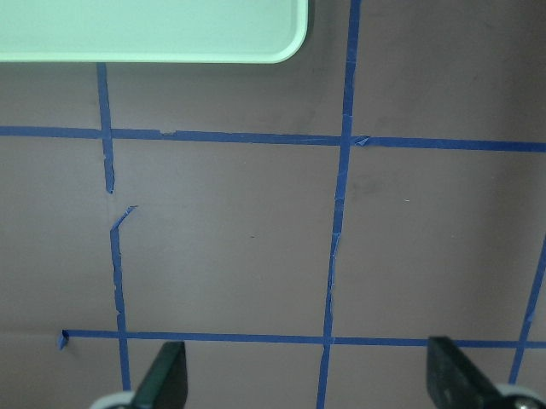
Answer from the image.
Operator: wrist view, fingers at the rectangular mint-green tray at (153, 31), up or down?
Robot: up
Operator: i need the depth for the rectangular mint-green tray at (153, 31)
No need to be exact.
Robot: around 37 centimeters
